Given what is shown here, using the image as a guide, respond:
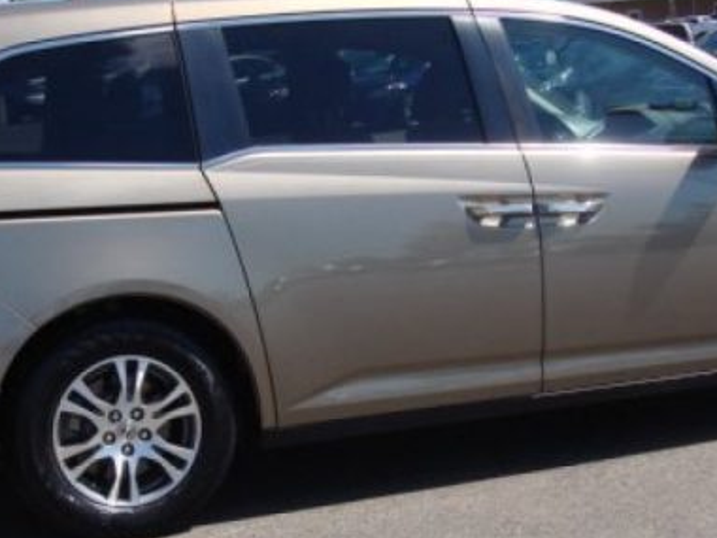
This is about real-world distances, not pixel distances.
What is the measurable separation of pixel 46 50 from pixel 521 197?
178 cm

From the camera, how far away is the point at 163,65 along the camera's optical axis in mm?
5608

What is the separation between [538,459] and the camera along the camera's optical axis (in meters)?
6.25

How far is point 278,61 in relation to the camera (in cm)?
573

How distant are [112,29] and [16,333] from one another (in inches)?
44.8

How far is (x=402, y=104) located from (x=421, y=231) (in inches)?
19.6

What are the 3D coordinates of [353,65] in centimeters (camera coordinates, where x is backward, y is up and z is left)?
(-583, 74, 2)

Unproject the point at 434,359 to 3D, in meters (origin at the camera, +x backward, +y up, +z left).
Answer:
(-5.78, -0.33, -0.28)

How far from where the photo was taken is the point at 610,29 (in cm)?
626

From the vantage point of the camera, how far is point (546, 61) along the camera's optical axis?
614cm

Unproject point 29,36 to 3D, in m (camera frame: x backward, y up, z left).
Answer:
(-5.46, 0.79, 1.13)

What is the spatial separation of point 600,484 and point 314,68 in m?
1.85

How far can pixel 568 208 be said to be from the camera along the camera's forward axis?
5.93m

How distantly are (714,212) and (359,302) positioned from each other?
151 cm

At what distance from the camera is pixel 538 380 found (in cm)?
595

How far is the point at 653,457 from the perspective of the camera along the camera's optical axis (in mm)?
6165

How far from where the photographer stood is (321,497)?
598cm

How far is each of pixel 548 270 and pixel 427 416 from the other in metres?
0.70
